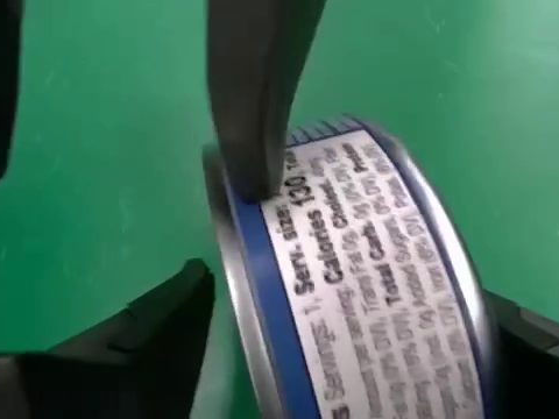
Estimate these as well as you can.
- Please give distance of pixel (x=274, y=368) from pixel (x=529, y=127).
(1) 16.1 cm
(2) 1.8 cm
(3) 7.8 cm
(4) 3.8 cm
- 1
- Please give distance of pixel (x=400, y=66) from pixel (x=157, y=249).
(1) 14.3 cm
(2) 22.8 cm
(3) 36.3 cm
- 1
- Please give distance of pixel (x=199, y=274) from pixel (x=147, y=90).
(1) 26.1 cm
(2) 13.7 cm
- 2
